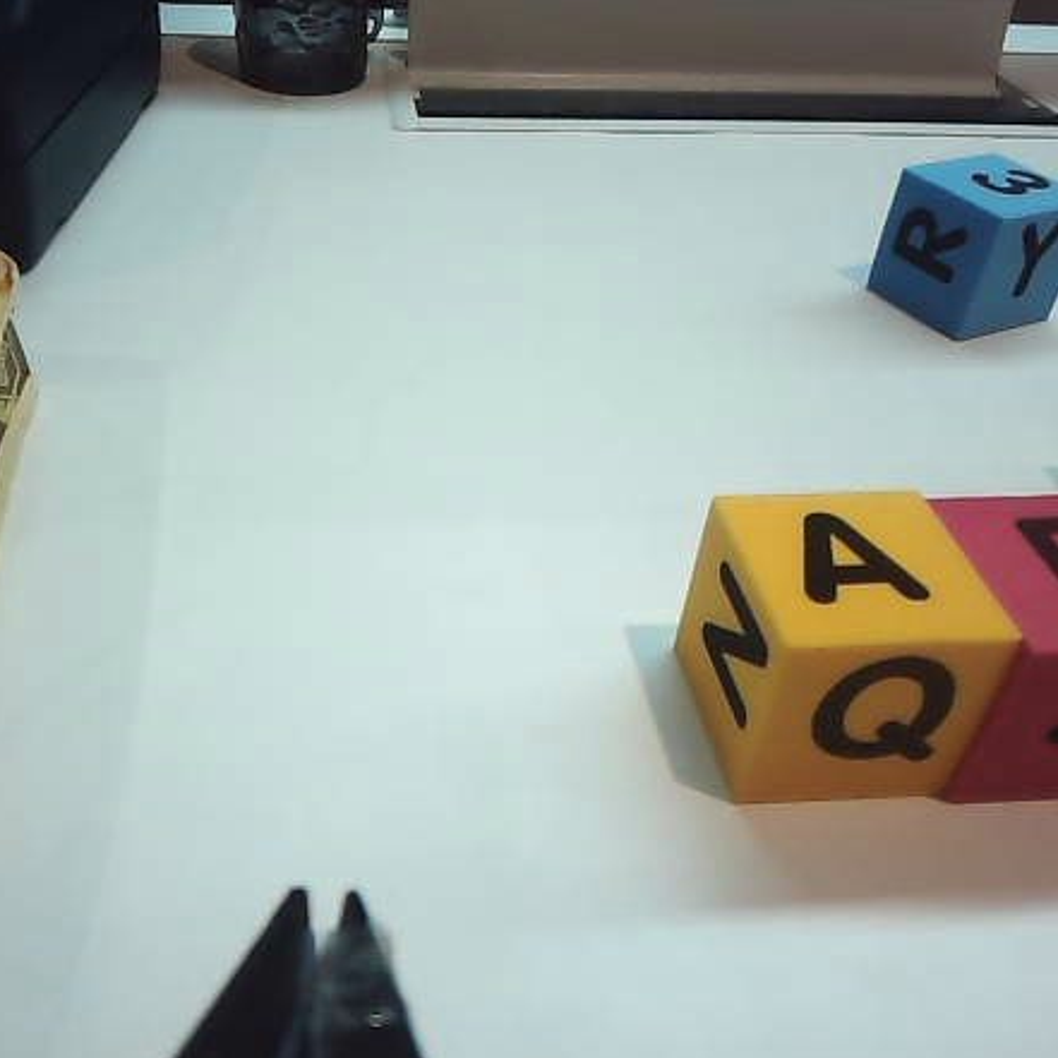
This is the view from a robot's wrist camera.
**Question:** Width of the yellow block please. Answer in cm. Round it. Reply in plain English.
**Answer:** Roughly 8 cm.

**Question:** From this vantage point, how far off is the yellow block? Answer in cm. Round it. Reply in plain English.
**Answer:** 22 cm from the camera.

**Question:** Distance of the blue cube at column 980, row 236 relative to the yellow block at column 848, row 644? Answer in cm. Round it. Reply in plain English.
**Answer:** Roughly 25 cm in a straight line.

